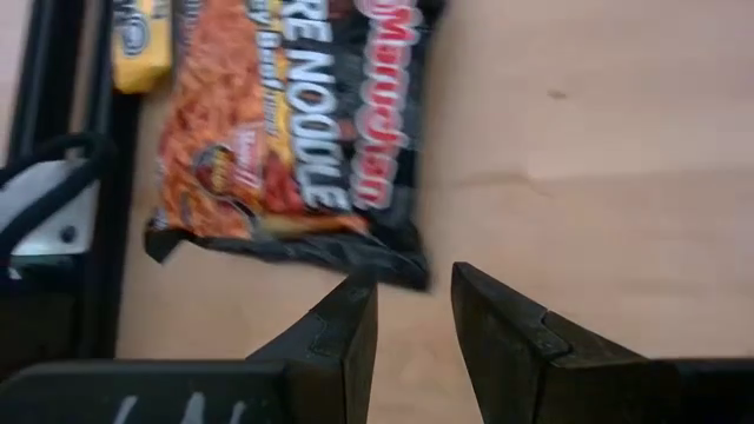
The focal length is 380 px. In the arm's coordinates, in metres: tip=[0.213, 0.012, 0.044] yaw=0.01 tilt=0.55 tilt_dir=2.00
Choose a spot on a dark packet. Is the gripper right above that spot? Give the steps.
Dark packet: at (289, 130)
Where the gripper would land: (435, 279)
Offset right in the image ≈ -0.051 m
Offset up in the image ≈ 0.058 m
Image right, in the arm's axes = (cos(yaw), sin(yaw)) = (cos(0.01), sin(0.01)) = (1.000, 0.010)
Image up, in the arm's axes = (-sin(yaw), cos(yaw)) = (-0.010, 1.000)
Move = offset right × image right + offset up × image up = -0.051 × (1.000, 0.010) + 0.058 × (-0.010, 1.000) = (-0.052, 0.057) m
New position = tip + move = (0.213, 0.012) + (-0.052, 0.057) = (0.161, 0.069) m
Distance to move = √((-0.052)² + 0.057²) = 0.077 m
Lined up (within 0.02 m)? 0.077 ≥ 0.02, so no
